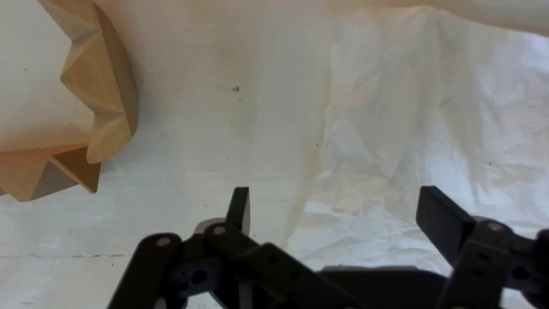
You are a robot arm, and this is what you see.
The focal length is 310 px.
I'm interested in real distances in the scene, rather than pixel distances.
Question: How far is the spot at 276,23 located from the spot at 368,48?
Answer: 4.6 centimetres

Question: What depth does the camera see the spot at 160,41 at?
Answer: 15.1 centimetres

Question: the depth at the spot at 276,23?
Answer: 15.4 centimetres

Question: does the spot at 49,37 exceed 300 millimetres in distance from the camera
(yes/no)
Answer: no

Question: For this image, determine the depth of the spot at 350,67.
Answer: 15.4 centimetres

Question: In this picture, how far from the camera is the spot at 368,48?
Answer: 15.0 centimetres

